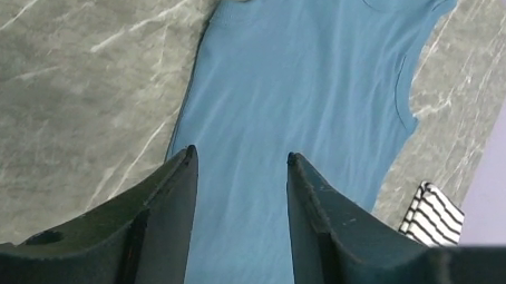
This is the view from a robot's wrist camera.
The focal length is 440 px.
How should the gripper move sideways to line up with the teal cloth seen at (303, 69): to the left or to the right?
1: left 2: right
2
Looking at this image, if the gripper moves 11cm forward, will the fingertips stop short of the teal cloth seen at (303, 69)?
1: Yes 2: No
1
